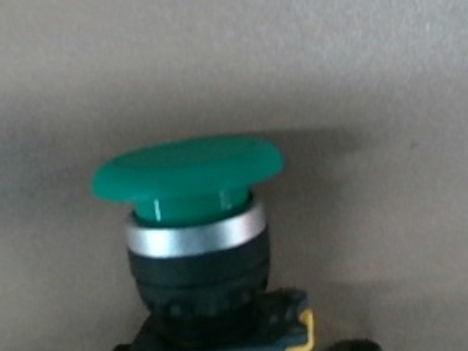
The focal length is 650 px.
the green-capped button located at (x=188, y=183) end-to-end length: 4 centimeters
